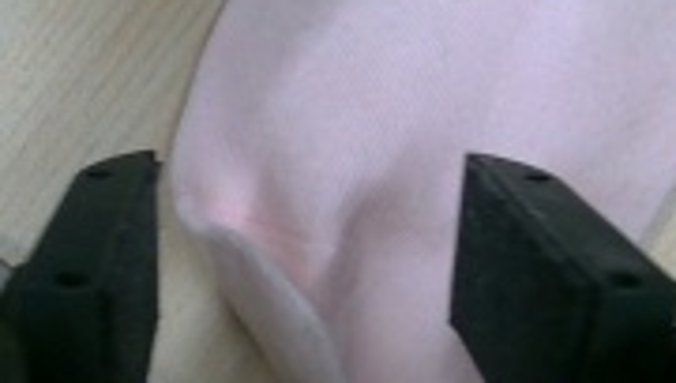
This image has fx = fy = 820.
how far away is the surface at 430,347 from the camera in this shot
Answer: 13.1 cm
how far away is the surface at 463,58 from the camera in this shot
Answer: 14.2 cm
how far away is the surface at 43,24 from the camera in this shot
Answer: 13.4 cm
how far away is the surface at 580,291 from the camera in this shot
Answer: 7.7 cm
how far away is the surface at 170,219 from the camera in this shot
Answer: 13.0 cm
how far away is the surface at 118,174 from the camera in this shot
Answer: 9.7 cm
